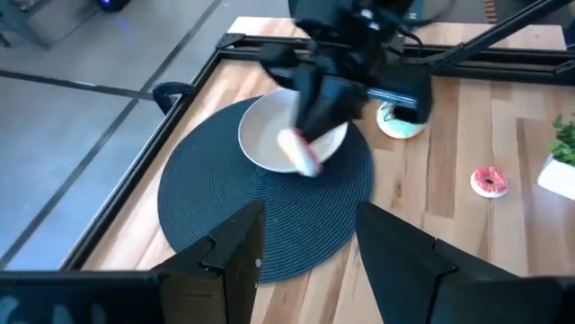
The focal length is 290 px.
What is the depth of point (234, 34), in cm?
75.7
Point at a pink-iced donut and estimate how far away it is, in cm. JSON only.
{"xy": [490, 184], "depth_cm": 43.4}
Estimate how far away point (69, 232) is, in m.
1.494
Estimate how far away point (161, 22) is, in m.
2.721
